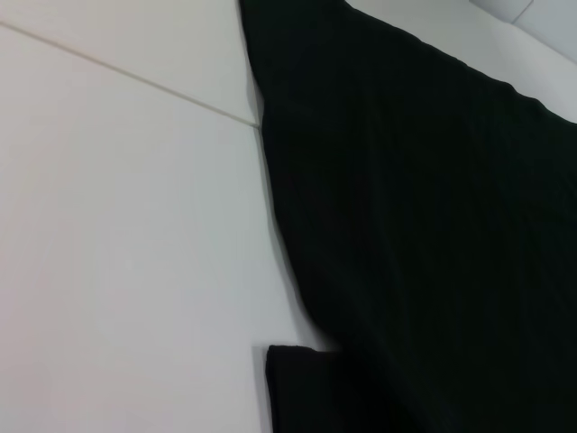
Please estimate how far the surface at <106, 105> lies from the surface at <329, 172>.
0.136 m

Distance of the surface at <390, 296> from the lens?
0.290 m

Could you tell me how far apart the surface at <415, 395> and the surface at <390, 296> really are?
0.058 m

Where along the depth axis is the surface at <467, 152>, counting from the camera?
0.477 m

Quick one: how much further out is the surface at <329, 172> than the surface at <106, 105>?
0.059 m

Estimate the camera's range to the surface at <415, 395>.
0.246 m

